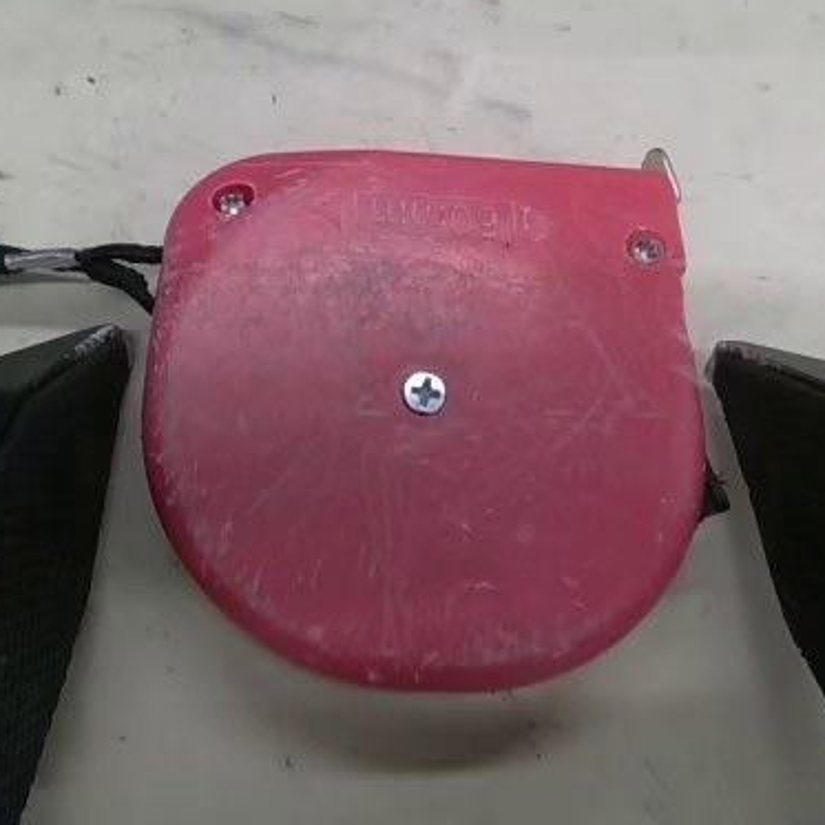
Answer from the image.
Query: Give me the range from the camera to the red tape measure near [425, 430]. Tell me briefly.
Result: 81 mm, roughly.
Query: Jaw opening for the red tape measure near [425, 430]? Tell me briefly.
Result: Maybe 54 mm.
